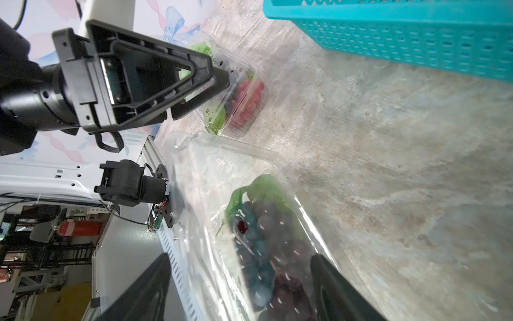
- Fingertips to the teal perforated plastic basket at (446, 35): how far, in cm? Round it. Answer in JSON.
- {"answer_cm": 22}
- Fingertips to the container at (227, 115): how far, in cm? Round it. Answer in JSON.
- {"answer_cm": 28}
